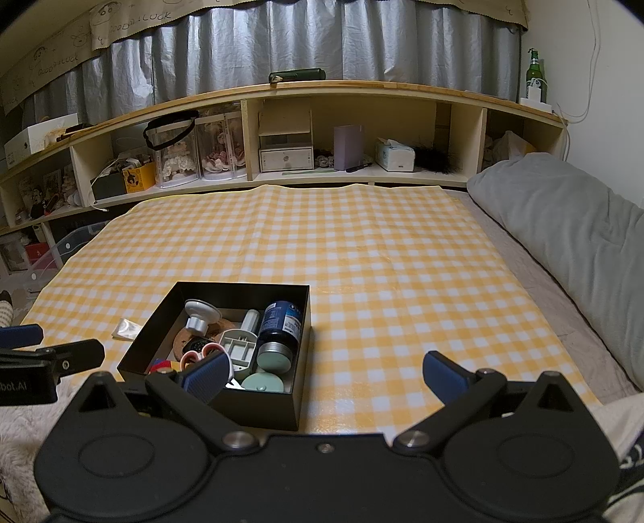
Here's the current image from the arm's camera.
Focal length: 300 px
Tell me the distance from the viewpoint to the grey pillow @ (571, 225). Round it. 46 centimetres
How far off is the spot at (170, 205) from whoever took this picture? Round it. 77 centimetres
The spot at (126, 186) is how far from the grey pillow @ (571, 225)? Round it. 132 centimetres
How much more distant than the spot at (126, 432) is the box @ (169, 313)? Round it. 32 centimetres
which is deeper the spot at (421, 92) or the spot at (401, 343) the spot at (421, 92)
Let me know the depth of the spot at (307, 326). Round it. 37 centimetres
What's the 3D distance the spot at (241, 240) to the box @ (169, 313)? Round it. 27 centimetres
